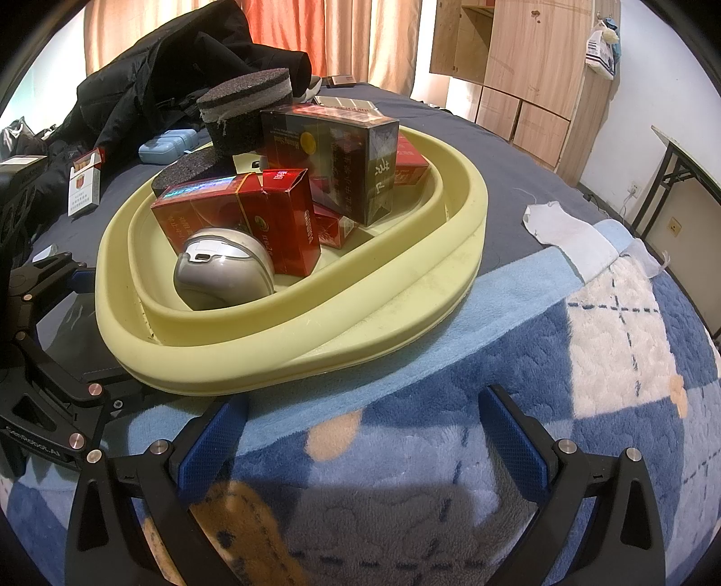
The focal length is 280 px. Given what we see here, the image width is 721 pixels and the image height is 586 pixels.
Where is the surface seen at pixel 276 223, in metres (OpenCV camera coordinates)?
(-0.040, -0.040, 0.114)

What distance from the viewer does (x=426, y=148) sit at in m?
0.170

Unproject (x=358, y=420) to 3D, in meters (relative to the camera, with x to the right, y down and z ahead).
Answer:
(-0.004, 0.044, 0.110)

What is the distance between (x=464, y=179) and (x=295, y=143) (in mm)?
95

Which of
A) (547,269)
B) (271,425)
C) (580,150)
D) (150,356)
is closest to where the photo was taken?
(150,356)

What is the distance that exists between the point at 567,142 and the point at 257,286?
5.483ft

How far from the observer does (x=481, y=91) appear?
1.259m

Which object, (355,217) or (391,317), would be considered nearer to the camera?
(391,317)

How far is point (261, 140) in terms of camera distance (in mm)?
133

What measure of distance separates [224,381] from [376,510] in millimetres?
74

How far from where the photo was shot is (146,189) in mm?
160

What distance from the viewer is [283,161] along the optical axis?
136 mm

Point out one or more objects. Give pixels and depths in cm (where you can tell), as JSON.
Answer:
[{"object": "red box", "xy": [252, 220], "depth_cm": 11.4}, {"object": "dark box", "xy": [341, 157], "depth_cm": 11.7}, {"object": "pale yellow basin", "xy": [316, 334], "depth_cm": 8.6}, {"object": "black jacket", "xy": [148, 89]}, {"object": "wooden wardrobe", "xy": [531, 67]}, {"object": "white cloth", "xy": [567, 234], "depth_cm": 17.4}]

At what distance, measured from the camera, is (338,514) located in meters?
0.088

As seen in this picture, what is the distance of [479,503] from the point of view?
8.9 centimetres

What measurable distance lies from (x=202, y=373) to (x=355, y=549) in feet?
0.280

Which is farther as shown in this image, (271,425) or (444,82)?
(444,82)

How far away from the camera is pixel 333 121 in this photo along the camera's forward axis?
4.11 inches
